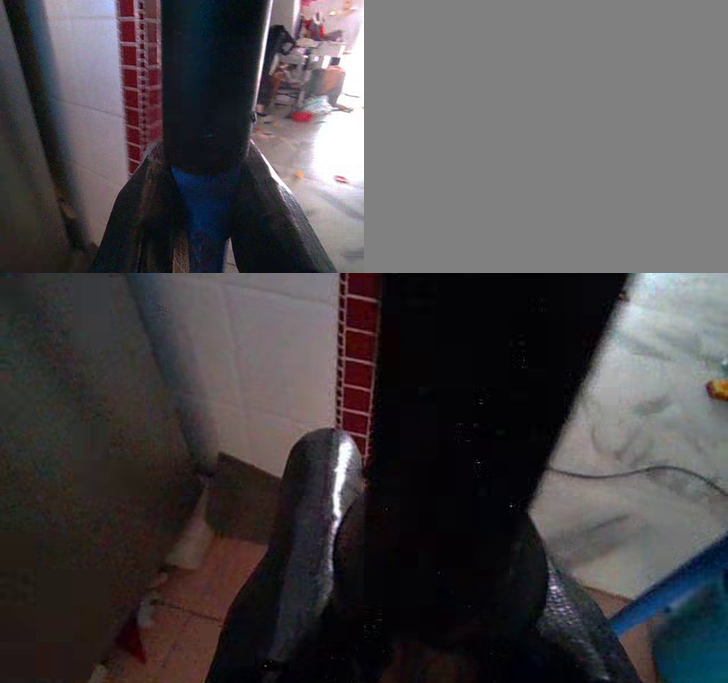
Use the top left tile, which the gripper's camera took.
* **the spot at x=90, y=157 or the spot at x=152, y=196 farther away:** The spot at x=90, y=157.
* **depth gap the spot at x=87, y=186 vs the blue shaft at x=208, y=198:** 0.775 meters.
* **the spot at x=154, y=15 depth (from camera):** 0.491 meters.
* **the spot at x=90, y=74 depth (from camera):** 0.626 meters.
